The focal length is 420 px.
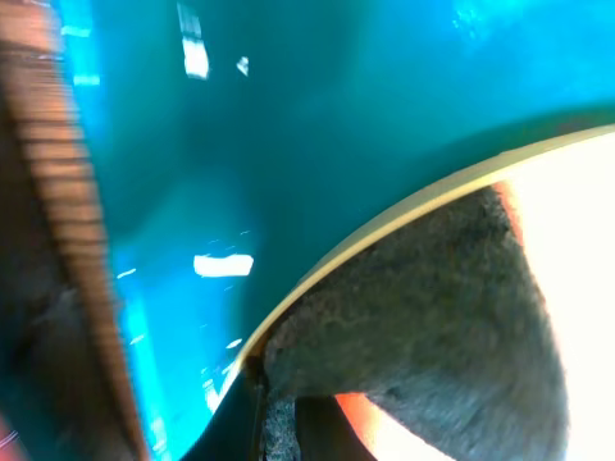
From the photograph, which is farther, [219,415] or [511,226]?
[511,226]

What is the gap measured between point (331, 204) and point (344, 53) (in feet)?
0.106

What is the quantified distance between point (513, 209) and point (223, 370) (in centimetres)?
9.6

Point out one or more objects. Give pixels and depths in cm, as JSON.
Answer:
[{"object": "tray floor", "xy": [290, 128], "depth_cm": 8.8}, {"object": "dark grey sponge", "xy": [429, 307], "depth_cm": 10.2}]

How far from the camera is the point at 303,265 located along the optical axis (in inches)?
4.13

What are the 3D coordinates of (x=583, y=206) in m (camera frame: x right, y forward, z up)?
(0.061, 0.096, 0.005)

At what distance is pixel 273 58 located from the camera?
0.081 meters

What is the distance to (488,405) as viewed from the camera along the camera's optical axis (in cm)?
11.1

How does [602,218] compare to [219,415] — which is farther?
[602,218]

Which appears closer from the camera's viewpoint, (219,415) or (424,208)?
(219,415)

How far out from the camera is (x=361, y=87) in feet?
0.276

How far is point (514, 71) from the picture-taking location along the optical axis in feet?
0.276

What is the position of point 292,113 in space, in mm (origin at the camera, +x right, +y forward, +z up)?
(-3, 87, 24)

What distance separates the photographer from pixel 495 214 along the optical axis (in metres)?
0.098

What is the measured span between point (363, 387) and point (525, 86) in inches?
2.83

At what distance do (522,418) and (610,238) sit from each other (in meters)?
0.053

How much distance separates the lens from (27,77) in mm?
80

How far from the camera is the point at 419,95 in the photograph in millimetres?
86
